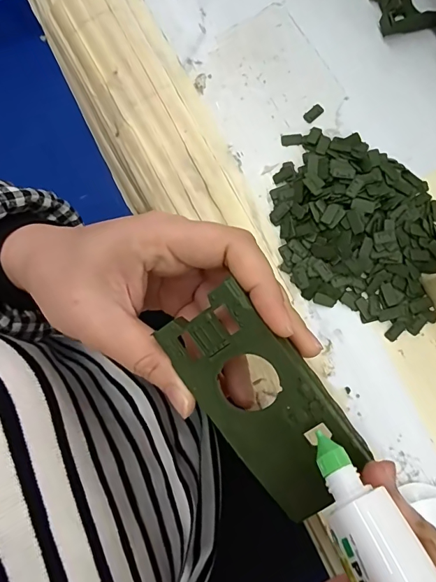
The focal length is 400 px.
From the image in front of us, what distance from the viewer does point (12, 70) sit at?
2.186 ft

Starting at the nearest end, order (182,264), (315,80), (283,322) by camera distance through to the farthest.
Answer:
1. (283,322)
2. (182,264)
3. (315,80)

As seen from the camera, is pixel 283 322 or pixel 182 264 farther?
pixel 182 264

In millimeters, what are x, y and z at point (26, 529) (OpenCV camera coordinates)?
(-77, 99, 192)

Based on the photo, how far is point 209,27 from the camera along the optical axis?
27.5cm

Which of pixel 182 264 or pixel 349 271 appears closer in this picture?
pixel 182 264

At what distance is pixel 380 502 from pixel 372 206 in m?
0.158

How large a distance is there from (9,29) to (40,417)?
2.062 feet

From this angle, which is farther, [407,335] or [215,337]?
[407,335]

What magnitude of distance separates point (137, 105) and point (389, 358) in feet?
0.766

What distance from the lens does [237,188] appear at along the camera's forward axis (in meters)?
0.262

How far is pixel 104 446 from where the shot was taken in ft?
0.847

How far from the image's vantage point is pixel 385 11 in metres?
0.244

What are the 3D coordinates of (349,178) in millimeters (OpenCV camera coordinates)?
(84, -72, 235)

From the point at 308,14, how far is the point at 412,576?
32.1 centimetres

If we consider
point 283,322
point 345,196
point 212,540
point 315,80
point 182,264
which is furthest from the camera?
point 212,540

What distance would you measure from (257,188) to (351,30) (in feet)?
0.443

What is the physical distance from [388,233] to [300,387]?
120 mm

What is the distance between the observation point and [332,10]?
264 mm

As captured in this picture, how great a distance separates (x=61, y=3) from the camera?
28.5cm

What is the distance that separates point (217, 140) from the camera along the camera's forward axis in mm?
266

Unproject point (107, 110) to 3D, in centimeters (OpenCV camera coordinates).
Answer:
(-7.1, -12.6, 27.6)

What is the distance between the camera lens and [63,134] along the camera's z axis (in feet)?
2.627
